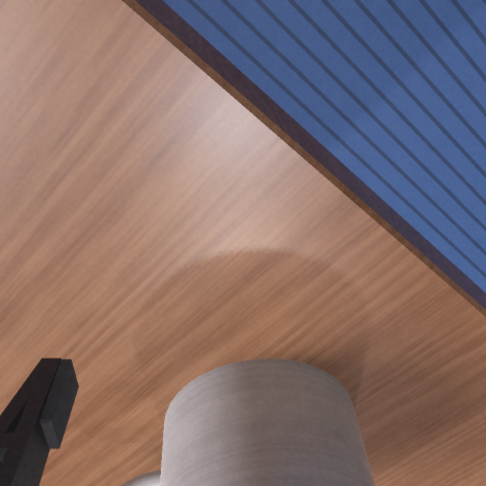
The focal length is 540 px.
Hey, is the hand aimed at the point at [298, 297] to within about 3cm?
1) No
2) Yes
1)
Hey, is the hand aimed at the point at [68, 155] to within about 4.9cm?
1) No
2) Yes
1)
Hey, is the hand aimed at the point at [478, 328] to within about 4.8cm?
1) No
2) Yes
1)
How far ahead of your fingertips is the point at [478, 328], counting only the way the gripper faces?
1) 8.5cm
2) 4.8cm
1)
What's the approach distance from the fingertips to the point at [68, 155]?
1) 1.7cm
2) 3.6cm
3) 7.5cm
3)
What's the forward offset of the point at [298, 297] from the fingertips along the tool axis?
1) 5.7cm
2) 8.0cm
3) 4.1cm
2)
